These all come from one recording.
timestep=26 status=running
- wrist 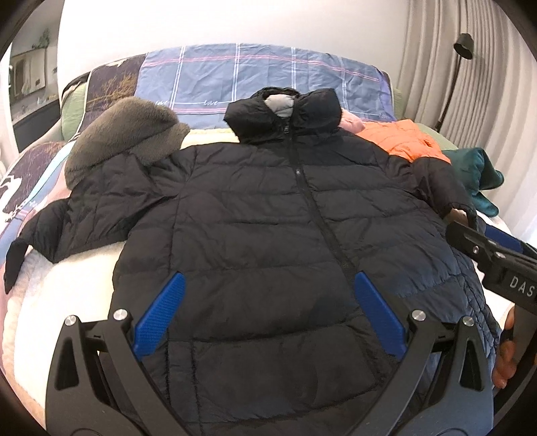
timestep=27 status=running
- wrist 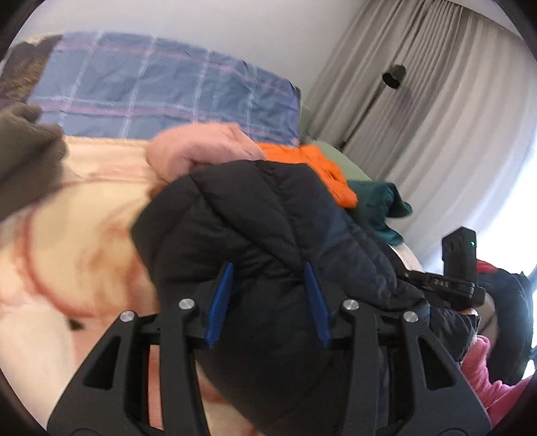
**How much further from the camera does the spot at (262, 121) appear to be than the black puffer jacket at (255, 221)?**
In this image, the spot at (262, 121) is behind the black puffer jacket at (255, 221) by roughly 938 millimetres.

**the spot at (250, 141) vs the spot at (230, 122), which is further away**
When the spot at (250, 141) and the spot at (230, 122) are compared by camera distance, the farther is the spot at (230, 122).

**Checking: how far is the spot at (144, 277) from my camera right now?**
The estimated depth of the spot at (144, 277) from the camera is 200 millimetres.

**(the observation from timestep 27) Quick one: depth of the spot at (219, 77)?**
The range from the camera to the spot at (219, 77) is 872 millimetres.

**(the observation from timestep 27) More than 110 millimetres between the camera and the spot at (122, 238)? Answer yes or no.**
Yes

